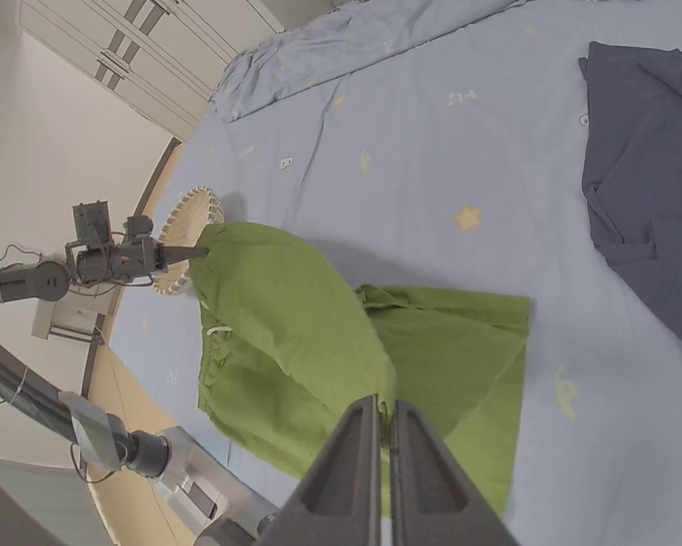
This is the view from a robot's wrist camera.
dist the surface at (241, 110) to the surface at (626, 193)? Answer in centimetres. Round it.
106cm.
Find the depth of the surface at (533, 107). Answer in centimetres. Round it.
33cm.
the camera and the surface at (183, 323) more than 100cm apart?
No.
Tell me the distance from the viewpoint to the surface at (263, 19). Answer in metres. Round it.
1.01m.
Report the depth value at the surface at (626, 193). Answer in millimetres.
223mm.
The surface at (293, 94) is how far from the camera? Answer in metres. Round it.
0.76m.
